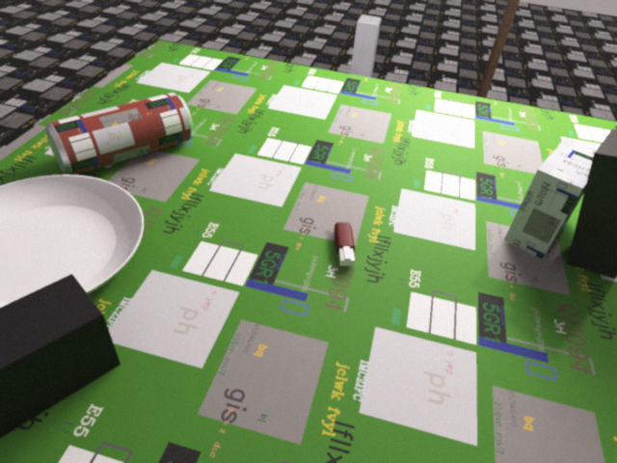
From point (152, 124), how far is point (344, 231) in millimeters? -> 225 mm
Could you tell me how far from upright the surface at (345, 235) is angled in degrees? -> 89°
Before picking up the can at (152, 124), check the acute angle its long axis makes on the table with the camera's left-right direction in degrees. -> 38°
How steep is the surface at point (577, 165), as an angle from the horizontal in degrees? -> 0°
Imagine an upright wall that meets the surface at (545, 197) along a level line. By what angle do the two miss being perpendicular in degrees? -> 90°
